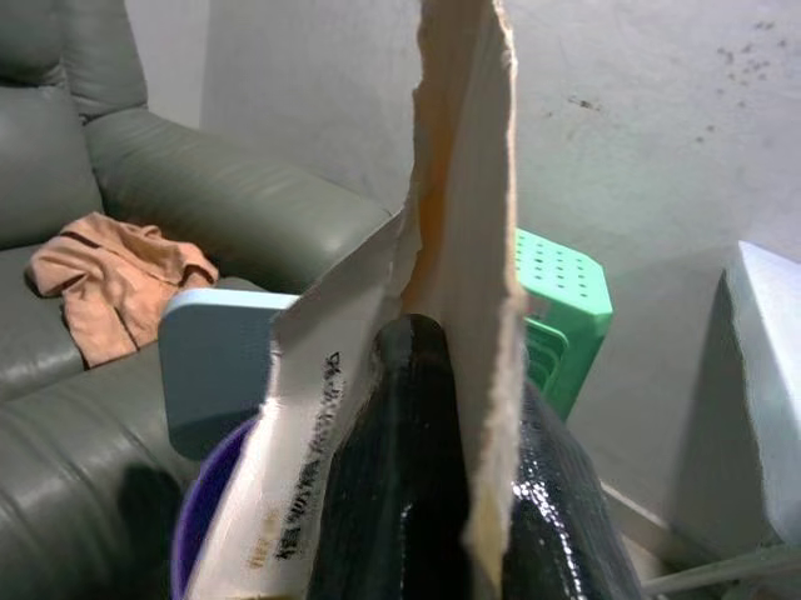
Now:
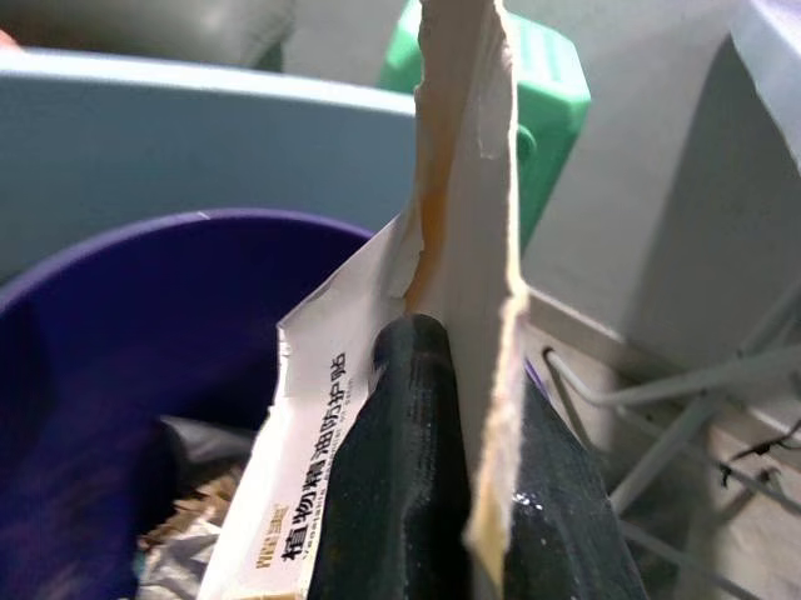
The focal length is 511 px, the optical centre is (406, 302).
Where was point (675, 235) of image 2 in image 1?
[704, 425]
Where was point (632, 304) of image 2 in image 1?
[670, 489]
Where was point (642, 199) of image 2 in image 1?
[670, 390]
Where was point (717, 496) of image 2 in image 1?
out of view
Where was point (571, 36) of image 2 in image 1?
[598, 259]
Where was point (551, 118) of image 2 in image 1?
[580, 324]
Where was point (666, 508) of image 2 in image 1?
out of view
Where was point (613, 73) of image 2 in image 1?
[636, 286]
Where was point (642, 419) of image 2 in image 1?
out of view
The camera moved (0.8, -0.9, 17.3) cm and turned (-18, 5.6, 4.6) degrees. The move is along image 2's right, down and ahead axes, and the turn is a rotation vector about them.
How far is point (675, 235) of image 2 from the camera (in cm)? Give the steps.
Same point in image 1: (704, 425)
Lens distortion: small
Corrected for the turn = (704, 425) rotated by (18, -5.6, -4.6) degrees = (638, 239)
Disparity in x = 638 − 675 = -37 px
Pixels from centre = 638 − 406 = 232 px
Depth = (focal length × move right − pixels from centre × move ahead) ÷ disparity = (511 × 0.8 − 232 × 17.3) ÷ (-37) = (408.8 − 4013.6) ÷ (-37) = -3604.8 ÷ (-37) = 97.4 cm
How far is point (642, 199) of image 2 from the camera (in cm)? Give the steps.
Same point in image 1: (670, 390)
Lens distortion: small
Corrected for the turn = (670, 390) rotated by (18, -5.6, -4.6) degrees = (609, 209)
Disparity in x = 609 − 642 = -33 px
Pixels from centre = 609 − 406 = 203 px
Depth = (focal length × move right − pixels from centre × move ahead) ÷ disparity = (511 × 0.8 − 203 × 17.3) ÷ (-33) = (408.8 − 3511.9) ÷ (-33) = -3103.1 ÷ (-33) = 94.0 cm
